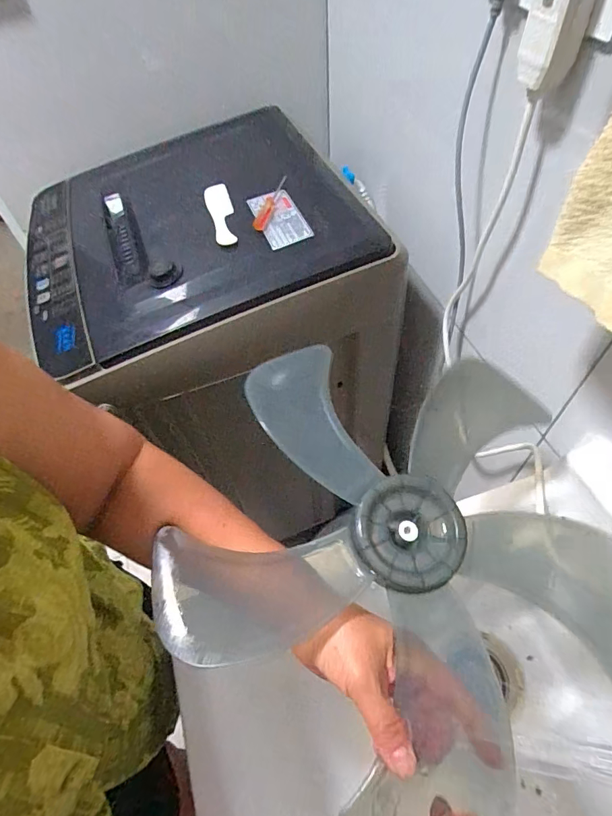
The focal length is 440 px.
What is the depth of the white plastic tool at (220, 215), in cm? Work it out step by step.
Edges: (212, 185), (231, 246)
True size parallel to the image plane: about 9.4 cm
Apparent size = sqrt((231 - 212)^2 + (246 - 185)^2) = 64 px
Distance = focal length * true size / apparent size = 440 * 9.4 / 64 = 64.6 cm
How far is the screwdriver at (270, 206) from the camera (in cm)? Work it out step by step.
Edges: (285, 175), (257, 231)
True size parallel to the image plane: about 9.3 cm
Apparent size = sqrt((285 - 257)^2 + (231 - 175)^2) = 63 px
Distance = focal length * true size / apparent size = 440 * 9.3 / 63 = 65.0 cm
